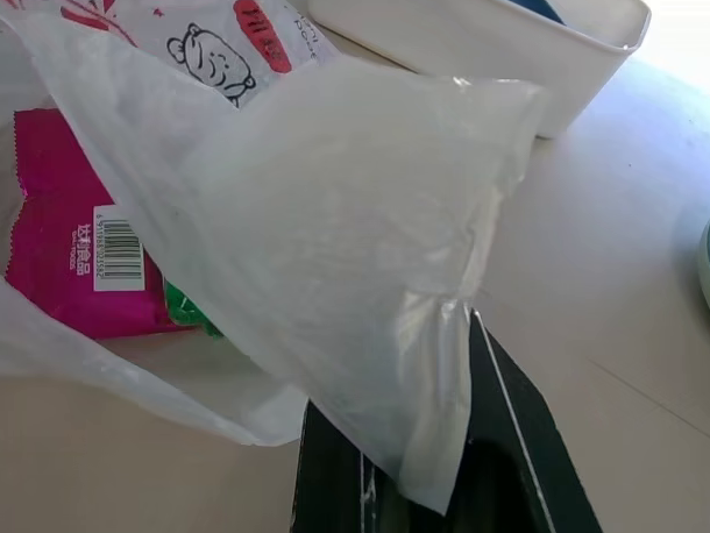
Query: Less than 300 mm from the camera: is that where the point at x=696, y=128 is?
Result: No.
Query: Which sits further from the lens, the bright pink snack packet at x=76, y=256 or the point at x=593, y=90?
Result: point at x=593, y=90
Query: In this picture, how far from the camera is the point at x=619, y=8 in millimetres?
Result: 334
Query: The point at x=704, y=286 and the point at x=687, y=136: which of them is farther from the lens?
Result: point at x=687, y=136
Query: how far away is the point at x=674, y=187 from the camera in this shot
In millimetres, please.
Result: 364
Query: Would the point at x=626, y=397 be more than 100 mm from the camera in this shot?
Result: Yes.
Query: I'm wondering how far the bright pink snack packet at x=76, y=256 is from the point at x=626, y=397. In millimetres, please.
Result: 277
